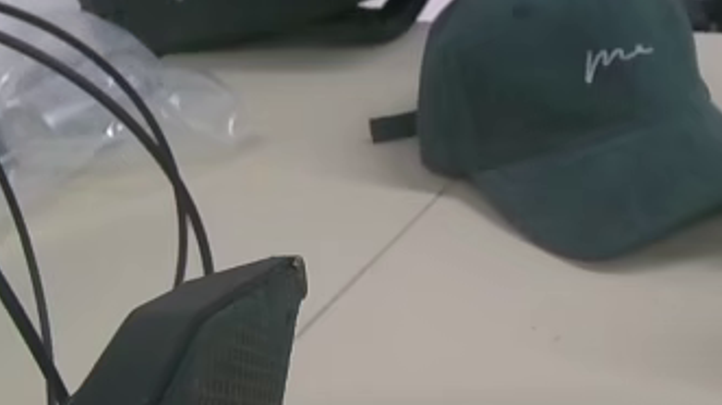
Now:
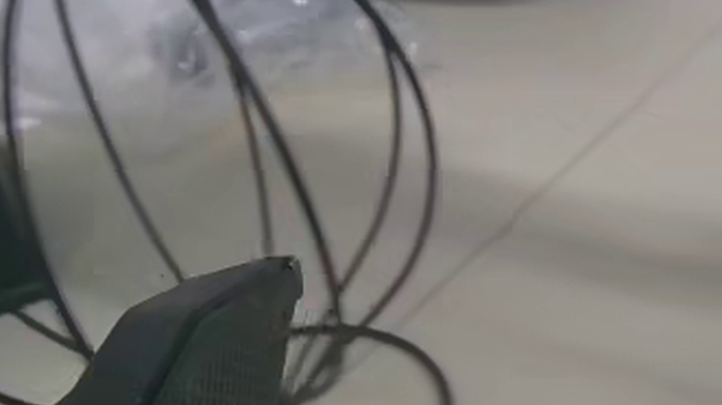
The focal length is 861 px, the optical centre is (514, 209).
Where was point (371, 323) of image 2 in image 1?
out of view
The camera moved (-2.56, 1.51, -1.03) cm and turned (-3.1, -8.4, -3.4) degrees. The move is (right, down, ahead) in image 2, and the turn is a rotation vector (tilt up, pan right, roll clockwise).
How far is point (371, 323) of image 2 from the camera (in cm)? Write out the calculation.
Same point in image 1: out of view, so can't triangulate
Estimated depth ≈ 37.0 cm
